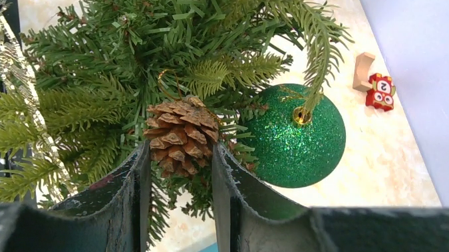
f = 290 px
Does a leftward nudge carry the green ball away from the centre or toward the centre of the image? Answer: toward the centre
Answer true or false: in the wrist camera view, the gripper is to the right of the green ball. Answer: false
